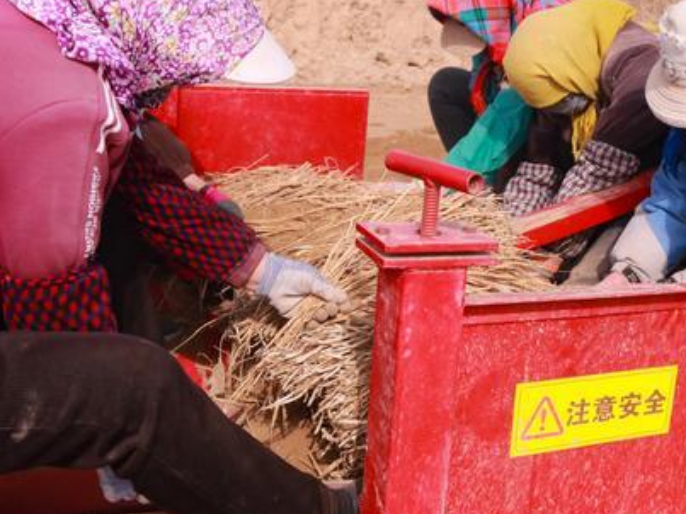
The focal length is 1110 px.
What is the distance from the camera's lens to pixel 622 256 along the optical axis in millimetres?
2868

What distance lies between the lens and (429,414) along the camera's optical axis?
173cm

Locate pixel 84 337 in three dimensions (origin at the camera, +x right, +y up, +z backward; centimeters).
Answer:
(-42, -13, -184)

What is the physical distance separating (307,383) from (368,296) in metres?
0.25

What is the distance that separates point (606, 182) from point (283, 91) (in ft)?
3.42

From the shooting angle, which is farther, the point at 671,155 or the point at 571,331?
the point at 671,155

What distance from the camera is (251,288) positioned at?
2565 millimetres

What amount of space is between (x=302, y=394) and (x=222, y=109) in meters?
1.31

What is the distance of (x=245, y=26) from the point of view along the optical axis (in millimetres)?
2037

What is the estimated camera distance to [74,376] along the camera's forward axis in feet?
5.90

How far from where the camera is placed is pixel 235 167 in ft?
11.5

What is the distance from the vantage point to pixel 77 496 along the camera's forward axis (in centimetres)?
238

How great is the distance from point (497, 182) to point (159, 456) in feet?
8.14

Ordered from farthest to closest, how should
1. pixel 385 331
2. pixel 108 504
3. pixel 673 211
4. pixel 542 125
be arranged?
pixel 542 125, pixel 673 211, pixel 108 504, pixel 385 331

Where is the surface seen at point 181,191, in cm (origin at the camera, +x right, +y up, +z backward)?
(-36, 15, -252)

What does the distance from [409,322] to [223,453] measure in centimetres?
44

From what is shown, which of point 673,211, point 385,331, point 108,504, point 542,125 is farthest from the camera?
point 542,125

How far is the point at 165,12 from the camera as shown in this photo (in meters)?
1.90

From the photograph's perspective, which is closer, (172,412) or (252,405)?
(172,412)

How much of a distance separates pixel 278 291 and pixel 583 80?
1.46 m

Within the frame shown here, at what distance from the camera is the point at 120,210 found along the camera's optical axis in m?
2.55

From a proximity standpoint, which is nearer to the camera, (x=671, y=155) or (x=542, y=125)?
(x=671, y=155)

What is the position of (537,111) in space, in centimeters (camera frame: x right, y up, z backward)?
(69, 52, -388)
